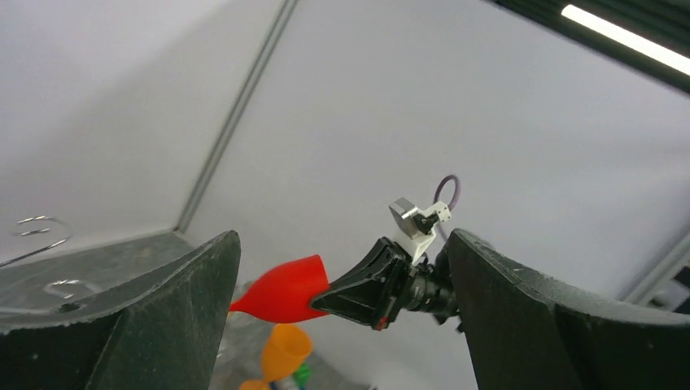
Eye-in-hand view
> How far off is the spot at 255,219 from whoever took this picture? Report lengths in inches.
39.5
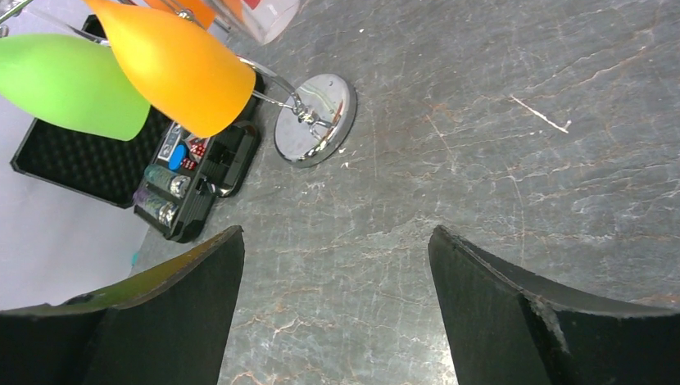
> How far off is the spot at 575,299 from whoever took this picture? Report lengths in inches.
2.9
